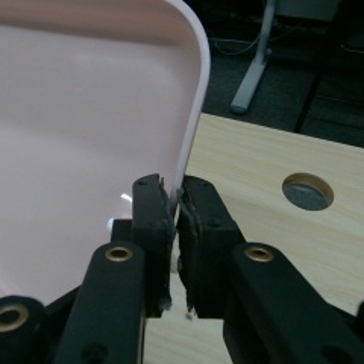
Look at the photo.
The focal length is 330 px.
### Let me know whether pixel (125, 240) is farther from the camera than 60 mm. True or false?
true

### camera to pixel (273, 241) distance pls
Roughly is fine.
about 315 mm

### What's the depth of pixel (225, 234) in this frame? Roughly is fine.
about 77 mm

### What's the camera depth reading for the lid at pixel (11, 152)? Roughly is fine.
about 166 mm

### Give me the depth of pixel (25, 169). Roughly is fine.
about 164 mm

